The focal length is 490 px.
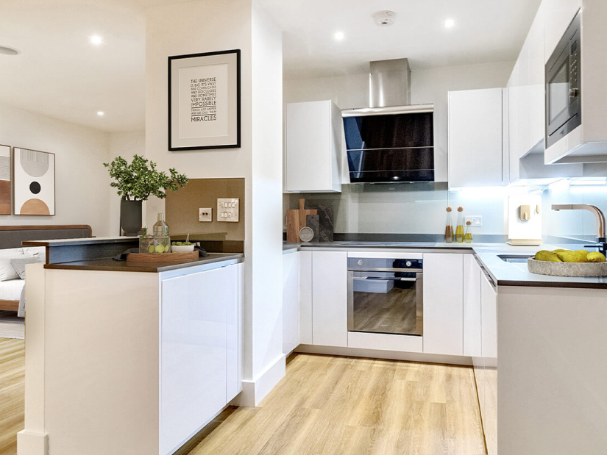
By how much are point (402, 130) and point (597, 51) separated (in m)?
2.37

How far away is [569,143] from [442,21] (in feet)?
5.74

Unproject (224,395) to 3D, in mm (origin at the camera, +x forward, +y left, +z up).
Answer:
(2486, 402, -856)

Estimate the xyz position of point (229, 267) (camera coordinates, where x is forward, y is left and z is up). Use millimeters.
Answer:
(2550, 388, -208)

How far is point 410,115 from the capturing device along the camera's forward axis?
12.7 ft

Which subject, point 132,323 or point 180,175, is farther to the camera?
point 180,175

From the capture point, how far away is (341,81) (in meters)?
4.33

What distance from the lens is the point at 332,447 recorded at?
224 centimetres

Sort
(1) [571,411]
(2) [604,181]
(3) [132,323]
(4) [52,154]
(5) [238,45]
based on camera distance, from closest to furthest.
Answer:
(1) [571,411] < (3) [132,323] < (2) [604,181] < (5) [238,45] < (4) [52,154]

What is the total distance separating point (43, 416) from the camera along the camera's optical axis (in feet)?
6.66

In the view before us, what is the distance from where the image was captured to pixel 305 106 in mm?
3969

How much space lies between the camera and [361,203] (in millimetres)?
4317

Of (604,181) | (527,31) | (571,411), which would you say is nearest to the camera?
(571,411)

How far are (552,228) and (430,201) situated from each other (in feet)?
3.33

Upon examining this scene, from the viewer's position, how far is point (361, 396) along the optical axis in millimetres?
2886

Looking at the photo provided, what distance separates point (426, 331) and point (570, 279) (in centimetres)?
197

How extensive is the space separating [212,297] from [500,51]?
288cm

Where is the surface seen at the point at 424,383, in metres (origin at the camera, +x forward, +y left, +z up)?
(3.13, -0.77, -0.99)

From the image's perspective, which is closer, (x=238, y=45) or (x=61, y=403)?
(x=61, y=403)

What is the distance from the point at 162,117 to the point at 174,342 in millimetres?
1435

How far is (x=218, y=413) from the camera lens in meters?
2.49

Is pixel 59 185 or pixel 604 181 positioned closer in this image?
pixel 604 181

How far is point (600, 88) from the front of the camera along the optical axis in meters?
1.54
